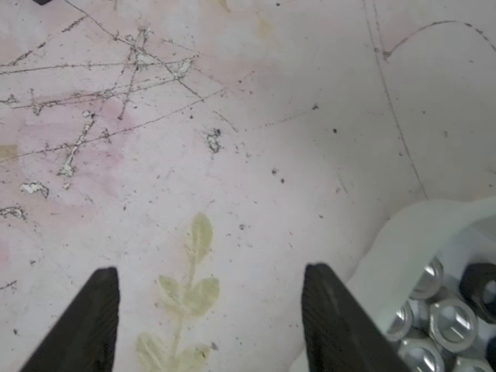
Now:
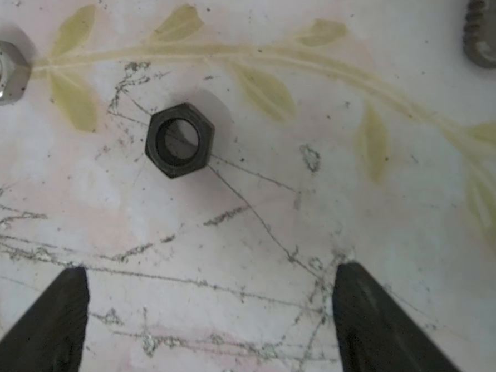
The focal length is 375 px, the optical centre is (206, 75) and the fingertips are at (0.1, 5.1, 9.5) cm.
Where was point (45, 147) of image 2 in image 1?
out of view
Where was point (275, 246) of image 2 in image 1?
[105, 34]
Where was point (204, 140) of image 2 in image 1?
out of view
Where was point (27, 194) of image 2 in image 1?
out of view
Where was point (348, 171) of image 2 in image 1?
out of view
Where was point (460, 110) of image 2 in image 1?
out of view
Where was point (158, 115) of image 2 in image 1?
out of view
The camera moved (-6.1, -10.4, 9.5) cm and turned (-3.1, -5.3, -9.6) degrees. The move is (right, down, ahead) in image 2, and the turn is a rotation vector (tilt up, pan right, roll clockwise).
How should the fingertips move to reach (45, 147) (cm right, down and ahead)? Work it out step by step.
Same point in image 1: out of view, so can't triangulate
Estimated depth ≈ 15.5 cm
Right of the camera ≈ -6.7 cm
Down from the camera ≈ 2.8 cm
From the fingertips = (right, down, depth) - fingertips = (-6.7, 2.8, 15.5) - (0.1, 5.1, 9.5) = (-6.8, -2.3, 6.0) cm
Would closing now pinch that exact spot? no
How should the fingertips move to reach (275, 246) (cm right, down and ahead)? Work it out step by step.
Same point in image 1: (105, 34)
Lens distortion: small
Without the rotation = (105, 34) rotated by (3.1, 5.3, 9.6) degrees = (150, 1)
Disparity in y = 1 - 246 = -245 px
Pixels from centre = 1 - 75 = -74 px
Depth = (focal length * move down - pixels from centre * move ahead) / disparity = (375 * (-10.4) - (-74) * 9.5) / (-245) = (-3900 - (-703)) / (-245) = -3197 / (-245) = 13.0 cm
Right of the camera ≈ 2.4 cm
Down from the camera ≈ 5.6 cm
From the fingertips = (right, down, depth) - fingertips = (2.4, 5.6, 13.0) - (0.1, 5.1, 9.5) = (2.3, 0.5, 3.5) cm
Would closing now pinch that exact spot? no
